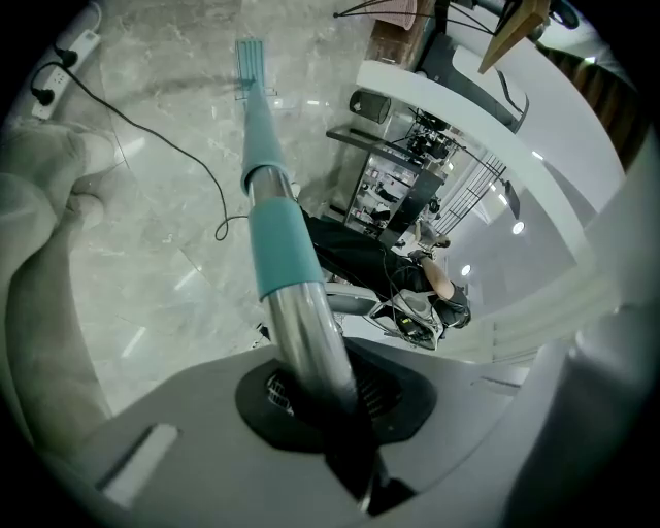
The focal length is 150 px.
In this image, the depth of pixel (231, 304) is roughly 1035 millimetres.
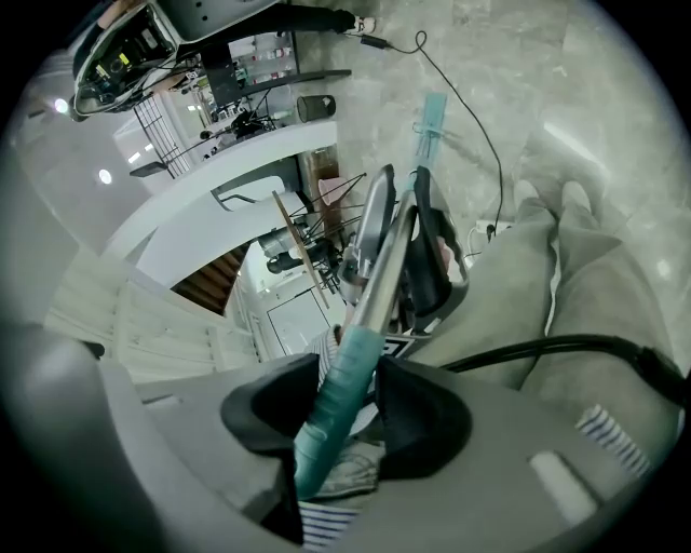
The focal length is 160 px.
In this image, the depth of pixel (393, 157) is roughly 822 millimetres.
